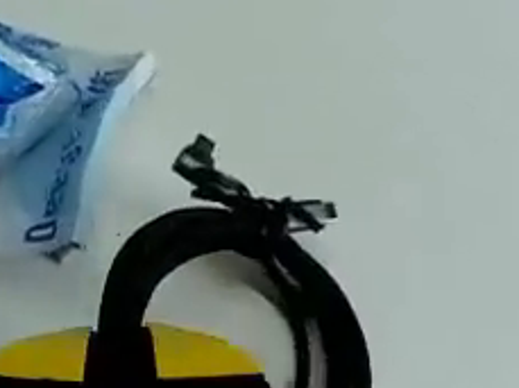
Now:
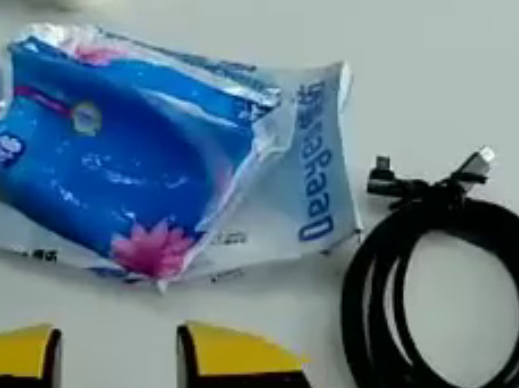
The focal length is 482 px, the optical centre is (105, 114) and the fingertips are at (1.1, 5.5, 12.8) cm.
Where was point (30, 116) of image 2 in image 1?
out of view
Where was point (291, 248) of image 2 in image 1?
[14, 245]
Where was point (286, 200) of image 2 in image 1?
[29, 193]
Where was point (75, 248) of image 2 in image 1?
out of view
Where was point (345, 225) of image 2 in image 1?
[64, 235]
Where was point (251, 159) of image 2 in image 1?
out of view
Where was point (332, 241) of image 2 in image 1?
[53, 248]
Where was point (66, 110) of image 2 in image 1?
out of view
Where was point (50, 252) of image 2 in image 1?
out of view
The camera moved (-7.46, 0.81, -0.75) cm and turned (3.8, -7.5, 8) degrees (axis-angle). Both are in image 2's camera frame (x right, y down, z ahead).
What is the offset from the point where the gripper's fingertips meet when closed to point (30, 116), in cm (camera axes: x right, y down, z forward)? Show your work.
In image 1: out of view, so can't triangulate
Estimated depth: about 23.7 cm
Right of the camera = (x - centre x) * depth / focal length = (30 - 105) * 23.7 / 482 = -3.7 cm
Down from the camera = (y - centre y) * depth / focal length = (116 - 114) * 23.7 / 482 = 0.1 cm
Offset = (right, down, depth) - fingertips = (-3.7, 0.1, 23.7) - (1.1, 5.5, 12.8) = (-4.8, -5.4, 10.9) cm
Would the fingertips close on that exact spot? no
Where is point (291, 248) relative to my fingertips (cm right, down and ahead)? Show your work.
In image 1: (14, 245)
Lens distortion: too large to triangulate
Estimated depth: about 16.9 cm
Right of the camera: about 7.1 cm
Down from the camera: about 5.1 cm
Offset = (right, down, depth) - fingertips = (7.1, 5.1, 16.9) - (1.1, 5.5, 12.8) = (6.0, -0.4, 4.1) cm
Would the fingertips close on that exact spot? no
